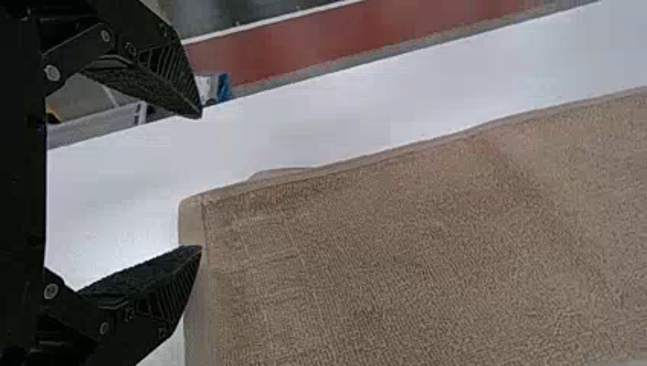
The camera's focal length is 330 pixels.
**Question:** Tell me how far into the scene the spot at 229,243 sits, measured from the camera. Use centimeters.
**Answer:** 22.4 cm

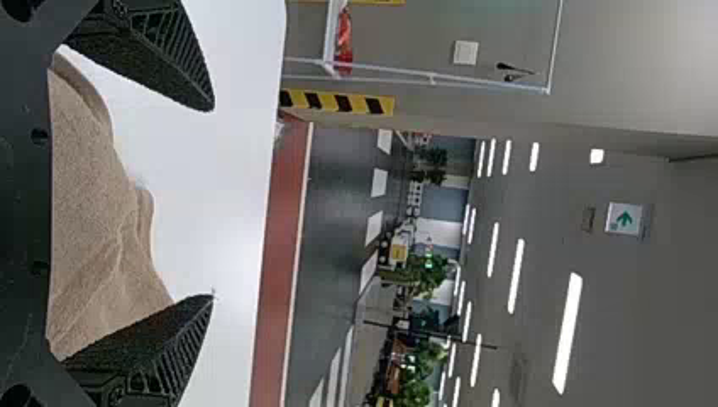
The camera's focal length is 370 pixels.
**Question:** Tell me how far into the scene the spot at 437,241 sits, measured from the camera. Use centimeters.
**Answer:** 1170.4 cm

